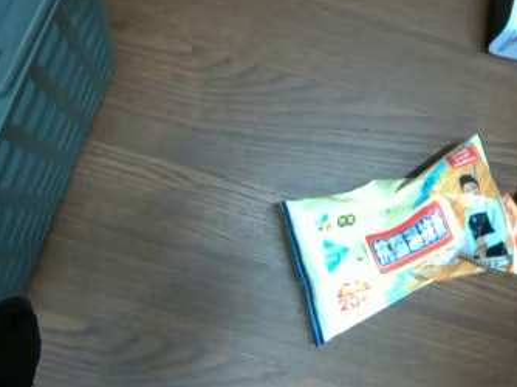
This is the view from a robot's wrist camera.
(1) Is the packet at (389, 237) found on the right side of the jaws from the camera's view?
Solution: yep
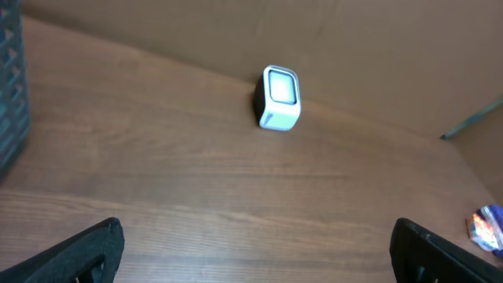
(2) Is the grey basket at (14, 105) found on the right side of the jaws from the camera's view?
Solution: nope
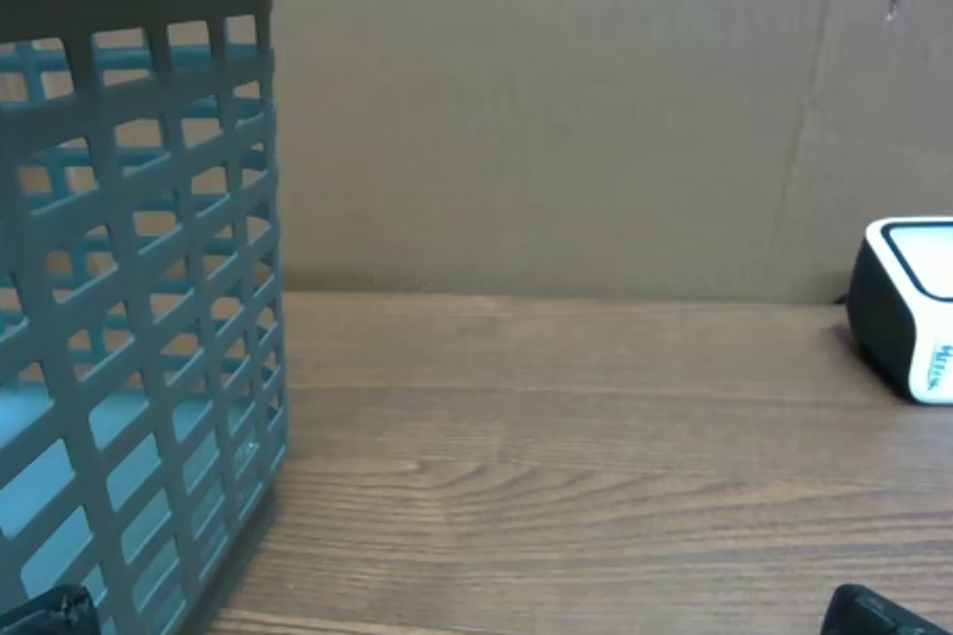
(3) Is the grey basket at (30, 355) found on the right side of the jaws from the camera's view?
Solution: nope
